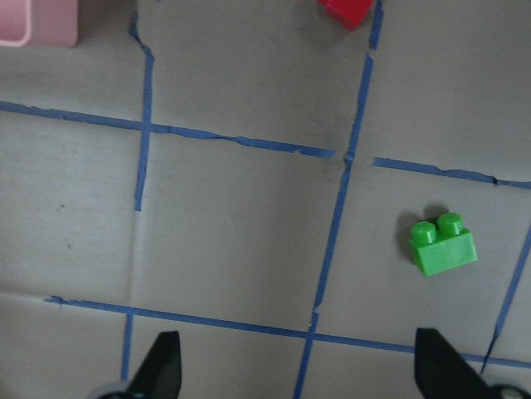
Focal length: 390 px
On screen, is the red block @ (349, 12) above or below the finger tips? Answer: Above.
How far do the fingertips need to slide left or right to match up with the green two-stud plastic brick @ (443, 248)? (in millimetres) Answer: Right by 186mm.
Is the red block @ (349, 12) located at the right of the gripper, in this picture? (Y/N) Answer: Y.
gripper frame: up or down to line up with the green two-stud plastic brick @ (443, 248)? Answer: Down.
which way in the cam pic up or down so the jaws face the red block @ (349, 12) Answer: Up.
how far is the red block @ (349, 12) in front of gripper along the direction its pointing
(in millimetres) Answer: 240mm.
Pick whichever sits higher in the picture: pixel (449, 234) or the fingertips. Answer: Pixel (449, 234).
